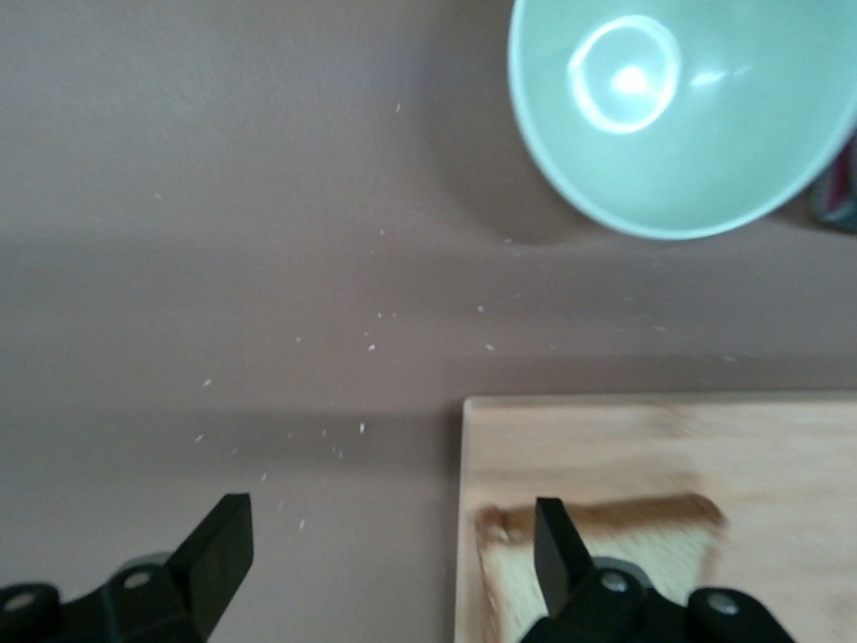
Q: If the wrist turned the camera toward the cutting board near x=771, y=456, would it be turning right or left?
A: Right.
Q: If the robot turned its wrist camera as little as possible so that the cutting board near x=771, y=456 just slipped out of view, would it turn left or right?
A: Left.
